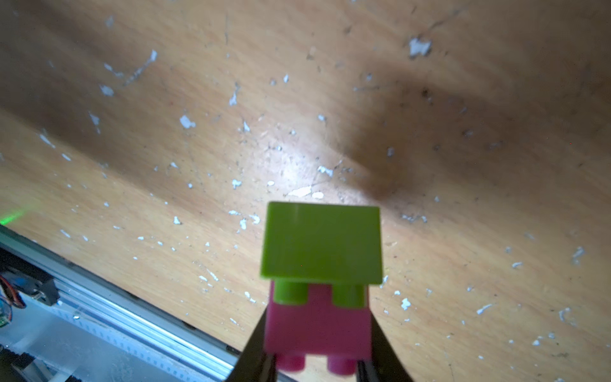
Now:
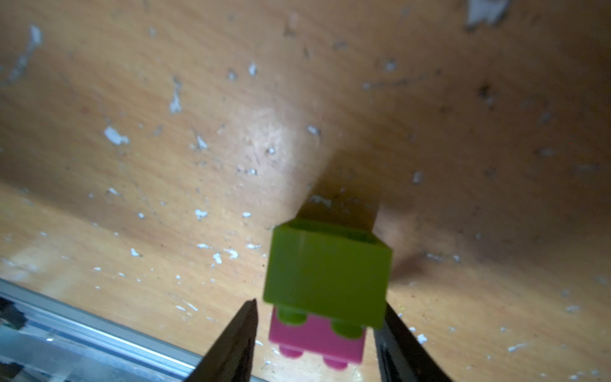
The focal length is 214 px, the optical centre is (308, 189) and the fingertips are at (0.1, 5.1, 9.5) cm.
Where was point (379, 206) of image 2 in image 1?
[366, 174]
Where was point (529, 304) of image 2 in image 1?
[483, 261]
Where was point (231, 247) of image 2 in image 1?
[255, 213]
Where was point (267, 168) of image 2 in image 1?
[289, 145]
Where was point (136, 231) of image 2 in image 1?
[183, 199]
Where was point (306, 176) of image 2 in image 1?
[316, 151]
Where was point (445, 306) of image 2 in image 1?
[420, 266]
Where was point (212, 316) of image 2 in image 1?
[229, 287]
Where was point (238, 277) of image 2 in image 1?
[257, 242]
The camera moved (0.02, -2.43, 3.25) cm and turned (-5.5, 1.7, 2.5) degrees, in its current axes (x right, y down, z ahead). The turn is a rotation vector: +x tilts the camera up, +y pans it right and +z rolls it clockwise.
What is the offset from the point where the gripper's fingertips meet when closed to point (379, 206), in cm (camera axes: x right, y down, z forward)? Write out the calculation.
Same point in image 1: (366, 174)
Lens distortion: small
With the camera's turn undone = (366, 174) rotated by (5.5, -1.7, -2.5) degrees = (359, 151)
Shift in y = 151 − 206 = -55 px
Pixels from centre = 151 − 189 = -38 px
Depth = (focal length × move down − pixels from centre × move ahead) / shift = (214 × (-2.43) − (-38) × 3.25) / (-55) = (-520.02 − (-123.5)) / (-55) = -396.52 / (-55) = 7.2 cm
Right of the camera = (x − centre x) × depth / focal length = (379 − 308) × 7.2 / 214 = 2.4 cm
Down from the camera = (y − centre y) × depth / focal length = (206 − 189) × 7.2 / 214 = 0.6 cm
Offset = (right, down, depth) − fingertips = (2.4, 0.6, 7.2) − (0.1, 5.1, 9.5) = (2.3, -4.5, -2.3) cm
Would closing now pinch that exact spot? no
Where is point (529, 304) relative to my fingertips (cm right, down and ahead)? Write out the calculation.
Same point in image 1: (483, 261)
Lens distortion: small
With the camera's turn undone = (483, 261) rotated by (5.5, -1.7, -2.5) degrees = (471, 230)
Shift in y = 230 − 304 = -74 px
Pixels from centre = 230 − 189 = 41 px
Depth = (focal length × move down − pixels from centre × move ahead) / shift = (214 × (-2.43) − 41 × 3.25) / (-74) = (-520.02 − 133.25) / (-74) = -653.27 / (-74) = 8.8 cm
Right of the camera ≈ 9.1 cm
Down from the camera ≈ 4.4 cm
Offset = (right, down, depth) − fingertips = (9.1, 4.4, 8.8) − (0.1, 5.1, 9.5) = (9.0, -0.7, -0.7) cm
Would closing now pinch that exact spot? no
